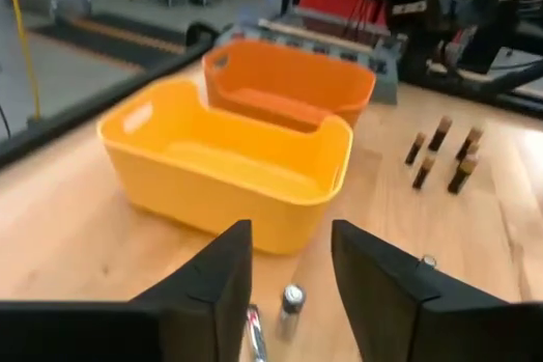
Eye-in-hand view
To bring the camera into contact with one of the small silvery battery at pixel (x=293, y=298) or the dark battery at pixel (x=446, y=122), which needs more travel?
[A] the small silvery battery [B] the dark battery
[B]
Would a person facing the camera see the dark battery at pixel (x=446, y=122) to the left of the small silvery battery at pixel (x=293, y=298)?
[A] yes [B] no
[A]
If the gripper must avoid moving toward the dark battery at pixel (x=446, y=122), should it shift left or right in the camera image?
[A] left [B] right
[A]
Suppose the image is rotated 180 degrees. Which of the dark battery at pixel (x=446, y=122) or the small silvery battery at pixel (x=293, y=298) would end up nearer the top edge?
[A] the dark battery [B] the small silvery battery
[B]
